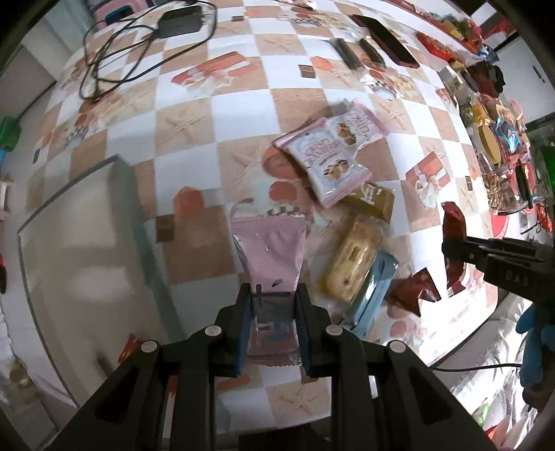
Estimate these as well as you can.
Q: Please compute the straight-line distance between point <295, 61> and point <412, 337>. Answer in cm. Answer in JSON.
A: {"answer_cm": 39.3}
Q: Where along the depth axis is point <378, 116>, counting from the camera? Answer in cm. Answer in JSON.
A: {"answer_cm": 22.3}
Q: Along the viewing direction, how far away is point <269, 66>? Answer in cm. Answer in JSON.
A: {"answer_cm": 20.7}
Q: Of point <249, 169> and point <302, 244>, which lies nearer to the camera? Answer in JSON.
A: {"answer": "point <302, 244>"}
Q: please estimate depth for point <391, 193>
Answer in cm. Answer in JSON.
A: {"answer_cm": 20.0}
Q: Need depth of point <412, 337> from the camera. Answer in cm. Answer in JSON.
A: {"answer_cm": 21.2}
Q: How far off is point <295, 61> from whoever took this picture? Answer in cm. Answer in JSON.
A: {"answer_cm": 21.2}
